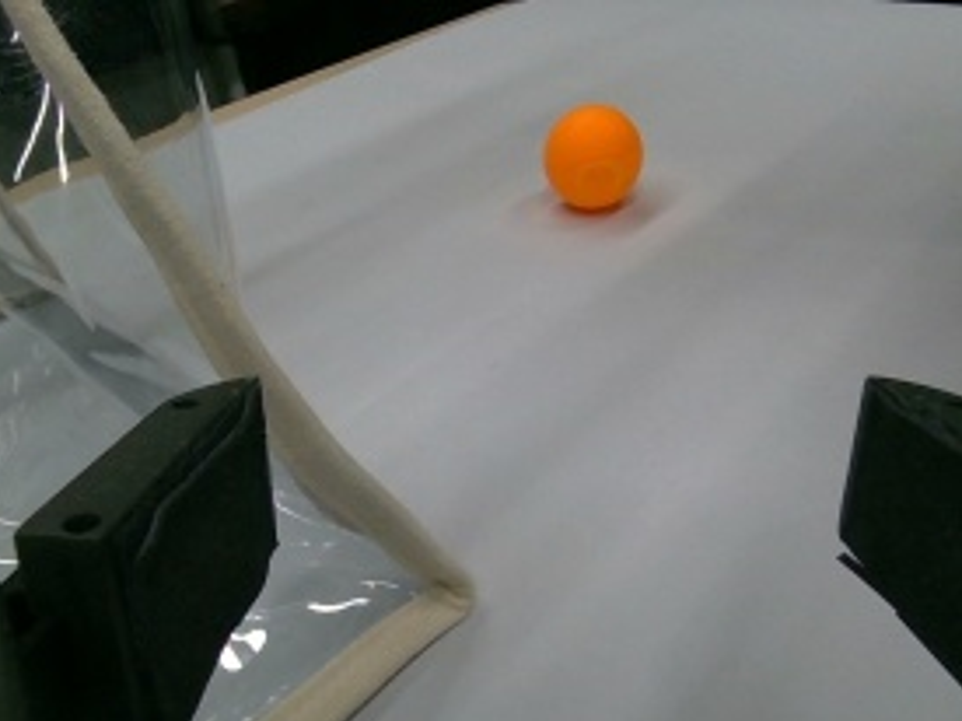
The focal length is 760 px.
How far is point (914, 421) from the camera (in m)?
0.088
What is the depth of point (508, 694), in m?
0.158
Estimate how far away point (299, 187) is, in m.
0.369
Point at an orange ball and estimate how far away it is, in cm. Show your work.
Pixel: (592, 148)
Endpoints: (592, 106), (592, 208)
Size in the image = 208 − 106 = 102 px
Real size ≈ 3.9 cm
Depth = focal length × real size / size in the image = 760 × 3.9 / 102 = 29.1 cm
